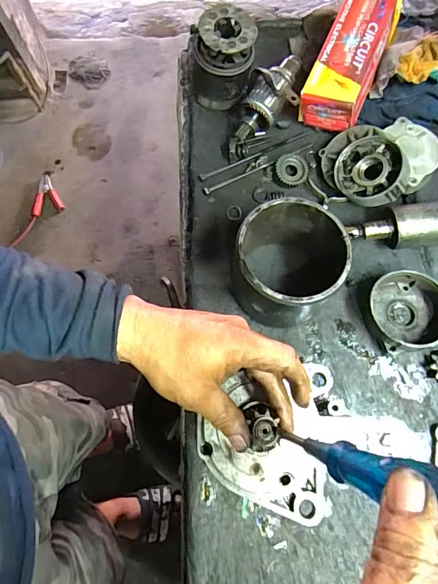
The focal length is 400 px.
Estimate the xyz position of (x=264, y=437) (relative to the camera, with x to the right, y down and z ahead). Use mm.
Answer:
(35, 109, 351)

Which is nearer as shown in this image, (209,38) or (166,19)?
(209,38)

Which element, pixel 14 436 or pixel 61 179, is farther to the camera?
pixel 61 179

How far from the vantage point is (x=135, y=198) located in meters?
1.397

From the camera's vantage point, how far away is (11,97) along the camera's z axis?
4.662 ft

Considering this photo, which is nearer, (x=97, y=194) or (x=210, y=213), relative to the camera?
(x=210, y=213)

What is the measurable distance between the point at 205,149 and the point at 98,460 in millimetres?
959

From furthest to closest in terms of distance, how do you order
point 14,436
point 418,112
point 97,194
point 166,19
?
point 166,19 → point 97,194 → point 418,112 → point 14,436

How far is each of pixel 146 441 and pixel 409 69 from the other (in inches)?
41.86

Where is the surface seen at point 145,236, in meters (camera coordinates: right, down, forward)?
(-0.257, -0.210, 1.367)

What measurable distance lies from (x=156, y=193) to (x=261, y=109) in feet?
3.080

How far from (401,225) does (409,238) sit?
1.7 cm

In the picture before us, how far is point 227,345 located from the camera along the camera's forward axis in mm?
326

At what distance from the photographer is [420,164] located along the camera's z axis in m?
0.472

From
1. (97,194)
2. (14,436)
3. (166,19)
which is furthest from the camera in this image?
(166,19)

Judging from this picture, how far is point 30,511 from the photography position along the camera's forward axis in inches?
17.65

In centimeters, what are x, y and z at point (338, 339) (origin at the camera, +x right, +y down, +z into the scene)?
(13.4, 4.5, 47.9)

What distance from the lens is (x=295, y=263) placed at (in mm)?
506

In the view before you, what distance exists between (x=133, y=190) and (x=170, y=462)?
864 millimetres

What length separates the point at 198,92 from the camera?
0.515 meters

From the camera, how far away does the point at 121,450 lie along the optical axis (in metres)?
1.184

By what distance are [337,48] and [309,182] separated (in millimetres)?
177

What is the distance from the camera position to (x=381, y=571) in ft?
0.529
